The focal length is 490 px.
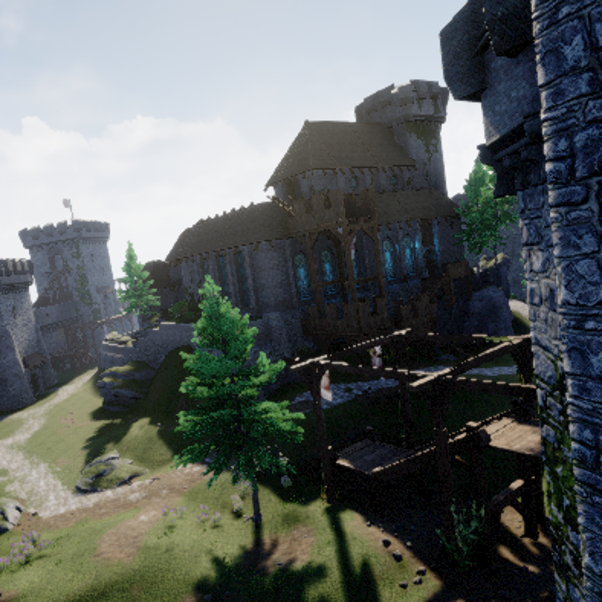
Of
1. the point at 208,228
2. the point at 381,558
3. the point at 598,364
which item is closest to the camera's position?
the point at 598,364

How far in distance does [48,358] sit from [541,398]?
63603 mm

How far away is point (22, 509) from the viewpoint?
26.9 metres

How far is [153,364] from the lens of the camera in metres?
47.6

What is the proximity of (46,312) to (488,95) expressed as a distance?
229 ft

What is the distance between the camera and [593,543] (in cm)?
688

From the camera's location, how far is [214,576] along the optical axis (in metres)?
18.1

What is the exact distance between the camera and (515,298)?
226 ft

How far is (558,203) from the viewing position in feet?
21.4

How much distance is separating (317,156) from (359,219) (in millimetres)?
14344

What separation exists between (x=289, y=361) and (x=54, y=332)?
198ft

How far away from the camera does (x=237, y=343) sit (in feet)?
64.6

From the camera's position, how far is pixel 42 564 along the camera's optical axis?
777 inches

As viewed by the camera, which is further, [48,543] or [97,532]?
[97,532]

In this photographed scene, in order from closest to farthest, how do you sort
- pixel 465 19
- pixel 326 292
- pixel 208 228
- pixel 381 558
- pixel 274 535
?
pixel 465 19 < pixel 381 558 < pixel 274 535 < pixel 326 292 < pixel 208 228

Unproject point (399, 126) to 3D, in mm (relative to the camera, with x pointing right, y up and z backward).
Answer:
(10409, 19203, -56150)

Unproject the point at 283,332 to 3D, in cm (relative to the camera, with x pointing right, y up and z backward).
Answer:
(-161, -250, -3845)

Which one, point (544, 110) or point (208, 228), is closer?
point (544, 110)

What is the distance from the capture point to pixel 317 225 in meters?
36.6

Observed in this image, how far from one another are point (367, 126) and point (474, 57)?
44808 mm

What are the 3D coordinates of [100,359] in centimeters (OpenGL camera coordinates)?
(-2693, -786, -6202)

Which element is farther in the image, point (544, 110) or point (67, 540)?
point (67, 540)

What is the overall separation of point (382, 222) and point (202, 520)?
3286cm
